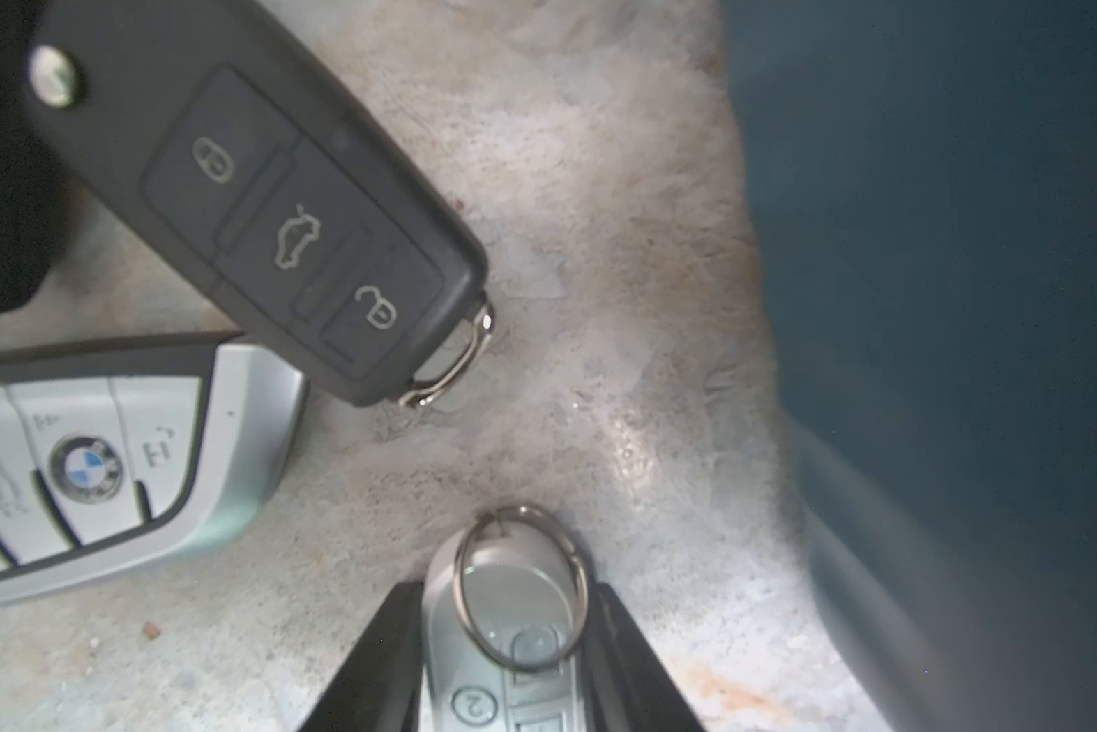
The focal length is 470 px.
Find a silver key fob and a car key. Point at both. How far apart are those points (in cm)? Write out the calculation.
Silver key fob: at (517, 570), depth ~ 8.1 cm
Car key: at (52, 468), depth ~ 7.4 cm
Offset in the image plane ~ 7.6 cm
Depth offset = 8.1 - 7.4 = 0.7 cm
Straight-line distance = sqrt(offset in the image plane**2 + depth offset**2) = sqrt(7.6**2 + 0.7**2) = 7.6 cm
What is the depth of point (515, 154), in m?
0.07
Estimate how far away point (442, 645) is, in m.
0.08
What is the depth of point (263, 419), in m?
0.07
